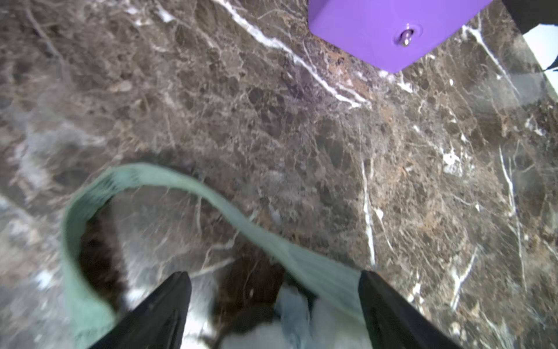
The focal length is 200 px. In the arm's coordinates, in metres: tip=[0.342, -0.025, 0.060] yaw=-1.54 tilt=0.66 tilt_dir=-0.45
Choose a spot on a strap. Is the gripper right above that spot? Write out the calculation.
Strap: pixel (181, 181)
Where the gripper would land: (253, 253)
Error right in the image ≈ -0.048 m
Error up in the image ≈ 0.046 m
Image right, in the arm's axes = (cos(yaw), sin(yaw)) = (cos(-1.54), sin(-1.54)) = (0.031, -1.000)
Image up, in the arm's axes = (-sin(yaw), cos(yaw)) = (1.000, 0.031)
Move = error right · image right + error up · image up = -0.048 · (0.031, -1.000) + 0.046 · (1.000, 0.031) = (0.045, 0.049) m
New position = tip + move = (0.342, -0.025) + (0.045, 0.049) = (0.387, 0.024) m
Distance to move = √(0.045² + 0.049²) = 0.067 m
Lined up (within 0.02 m)? 0.067 ≥ 0.02, so no
